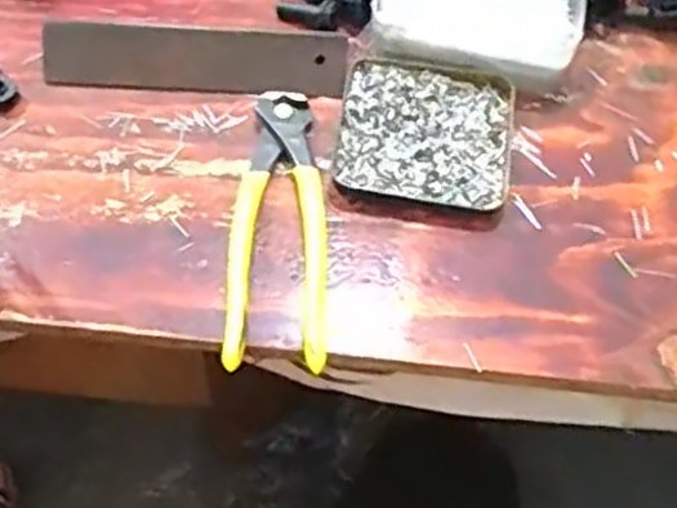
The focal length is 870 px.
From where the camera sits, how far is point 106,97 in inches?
19.90

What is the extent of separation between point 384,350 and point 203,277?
10.1 cm

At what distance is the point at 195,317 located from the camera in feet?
1.43

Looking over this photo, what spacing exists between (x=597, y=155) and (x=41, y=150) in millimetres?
313

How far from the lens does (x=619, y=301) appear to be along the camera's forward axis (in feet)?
1.48

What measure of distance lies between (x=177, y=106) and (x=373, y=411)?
69.6cm

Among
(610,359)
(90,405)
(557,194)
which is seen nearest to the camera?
(610,359)

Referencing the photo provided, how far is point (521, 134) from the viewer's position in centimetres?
49.6

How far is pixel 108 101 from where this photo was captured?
1.654 ft

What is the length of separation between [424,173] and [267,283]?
108 millimetres

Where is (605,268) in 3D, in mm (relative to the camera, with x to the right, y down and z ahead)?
(140, 8, 461)

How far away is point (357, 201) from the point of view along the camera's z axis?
472mm

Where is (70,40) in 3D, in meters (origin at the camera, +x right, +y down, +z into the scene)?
(-0.159, -0.126, 0.512)

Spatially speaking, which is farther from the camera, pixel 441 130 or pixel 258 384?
pixel 258 384

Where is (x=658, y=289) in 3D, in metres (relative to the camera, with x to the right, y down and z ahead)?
(0.165, 0.018, 0.454)

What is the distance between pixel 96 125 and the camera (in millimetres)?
495

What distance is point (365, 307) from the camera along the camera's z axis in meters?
0.45

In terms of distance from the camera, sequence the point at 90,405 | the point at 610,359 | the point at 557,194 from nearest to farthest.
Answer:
the point at 610,359
the point at 557,194
the point at 90,405

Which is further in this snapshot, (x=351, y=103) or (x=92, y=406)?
(x=92, y=406)

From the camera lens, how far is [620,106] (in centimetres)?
51.5

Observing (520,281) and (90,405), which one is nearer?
(520,281)

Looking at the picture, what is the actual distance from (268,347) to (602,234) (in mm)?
189

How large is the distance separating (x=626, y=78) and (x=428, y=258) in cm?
17.7
